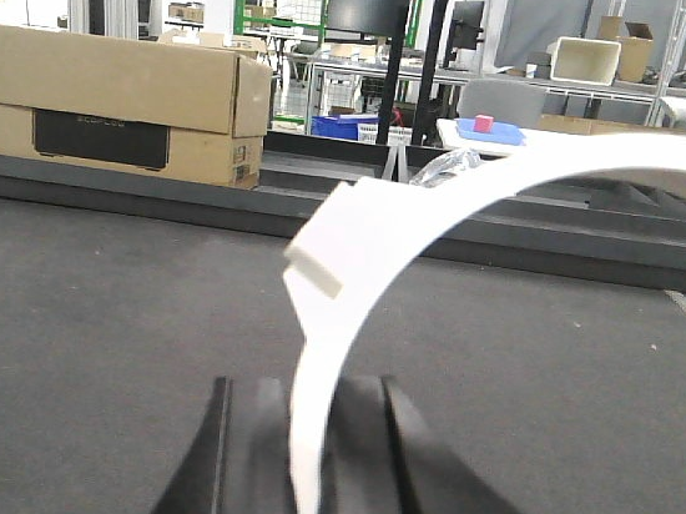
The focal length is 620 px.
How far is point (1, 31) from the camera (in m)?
1.001
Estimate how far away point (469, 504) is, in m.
0.076
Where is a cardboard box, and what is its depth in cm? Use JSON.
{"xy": [111, 101], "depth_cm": 102.2}
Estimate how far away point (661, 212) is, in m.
1.382
